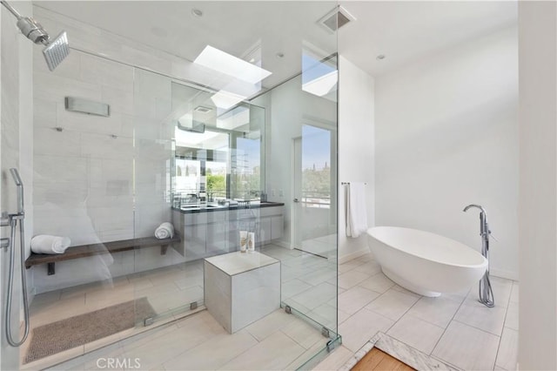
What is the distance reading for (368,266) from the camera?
325 centimetres

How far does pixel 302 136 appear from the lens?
2.76 metres

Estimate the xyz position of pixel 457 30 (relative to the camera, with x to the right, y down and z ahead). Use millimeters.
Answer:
(2227, -1924, 2783)

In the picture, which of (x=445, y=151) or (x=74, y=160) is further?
(x=445, y=151)

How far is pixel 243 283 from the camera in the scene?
75.0 inches

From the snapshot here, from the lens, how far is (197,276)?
260 centimetres

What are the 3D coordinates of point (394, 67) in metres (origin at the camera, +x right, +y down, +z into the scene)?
(1.88, -1.91, 3.62)

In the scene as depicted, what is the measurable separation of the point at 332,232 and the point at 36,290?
311 cm

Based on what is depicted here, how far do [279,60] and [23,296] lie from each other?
3.13 m

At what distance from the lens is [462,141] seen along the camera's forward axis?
3041mm

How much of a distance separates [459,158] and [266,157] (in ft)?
8.65

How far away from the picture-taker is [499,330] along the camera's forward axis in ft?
6.09

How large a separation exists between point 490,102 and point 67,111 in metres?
5.00

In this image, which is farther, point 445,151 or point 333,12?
point 445,151

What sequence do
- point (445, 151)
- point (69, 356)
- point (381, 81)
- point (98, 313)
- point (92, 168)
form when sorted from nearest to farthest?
point (69, 356) → point (98, 313) → point (92, 168) → point (445, 151) → point (381, 81)

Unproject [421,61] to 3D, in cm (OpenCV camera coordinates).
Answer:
(218, -189, 340)

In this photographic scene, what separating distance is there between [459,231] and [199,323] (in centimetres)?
341

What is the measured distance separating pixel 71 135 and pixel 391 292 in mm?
3929

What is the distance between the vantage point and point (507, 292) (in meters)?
2.47

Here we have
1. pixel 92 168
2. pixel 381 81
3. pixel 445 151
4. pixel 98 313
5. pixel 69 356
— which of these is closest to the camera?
pixel 69 356

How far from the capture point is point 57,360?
60.8 inches

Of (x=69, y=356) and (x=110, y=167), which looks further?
(x=110, y=167)

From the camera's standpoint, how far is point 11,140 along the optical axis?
132cm
